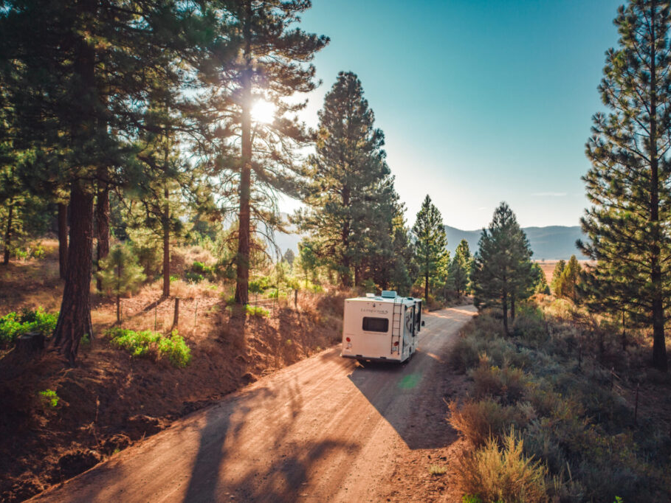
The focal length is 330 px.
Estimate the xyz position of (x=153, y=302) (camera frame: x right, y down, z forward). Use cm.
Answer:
(-889, 247, 1637)

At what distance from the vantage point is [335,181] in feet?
79.3

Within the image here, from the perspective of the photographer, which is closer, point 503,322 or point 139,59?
point 139,59

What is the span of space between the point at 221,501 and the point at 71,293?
257 inches

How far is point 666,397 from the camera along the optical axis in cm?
1386

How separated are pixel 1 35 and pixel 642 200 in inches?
971

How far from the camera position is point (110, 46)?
827 centimetres

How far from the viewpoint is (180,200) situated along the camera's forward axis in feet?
39.0

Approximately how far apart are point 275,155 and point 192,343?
28.3ft

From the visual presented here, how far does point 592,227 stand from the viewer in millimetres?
18422

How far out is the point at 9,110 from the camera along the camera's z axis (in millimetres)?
7512

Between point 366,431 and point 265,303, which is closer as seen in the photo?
point 366,431

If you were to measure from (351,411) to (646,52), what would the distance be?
73.7 ft

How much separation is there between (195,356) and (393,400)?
20.2 feet

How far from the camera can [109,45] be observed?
26.6 ft

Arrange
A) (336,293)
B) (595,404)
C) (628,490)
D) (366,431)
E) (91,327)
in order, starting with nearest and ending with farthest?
(628,490) → (366,431) → (91,327) → (595,404) → (336,293)

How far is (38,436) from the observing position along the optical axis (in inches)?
230

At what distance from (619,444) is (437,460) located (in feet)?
16.3

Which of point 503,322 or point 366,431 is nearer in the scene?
point 366,431

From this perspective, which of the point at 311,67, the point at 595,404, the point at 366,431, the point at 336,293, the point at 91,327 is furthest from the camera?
the point at 336,293

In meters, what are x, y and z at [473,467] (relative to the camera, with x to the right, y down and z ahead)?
(2.22, 3.48, 5.36)

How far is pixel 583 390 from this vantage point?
476 inches

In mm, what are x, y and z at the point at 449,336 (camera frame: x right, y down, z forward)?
(7484, 5575, 21851)
